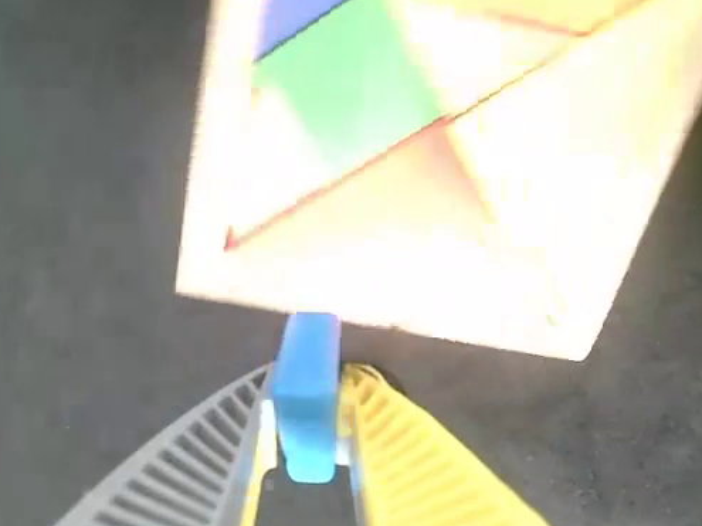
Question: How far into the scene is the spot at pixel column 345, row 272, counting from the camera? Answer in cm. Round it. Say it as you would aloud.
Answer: eighteen centimetres

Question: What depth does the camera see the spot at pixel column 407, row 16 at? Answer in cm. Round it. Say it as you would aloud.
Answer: sixteen centimetres

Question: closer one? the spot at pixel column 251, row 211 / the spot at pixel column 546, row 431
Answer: the spot at pixel column 251, row 211

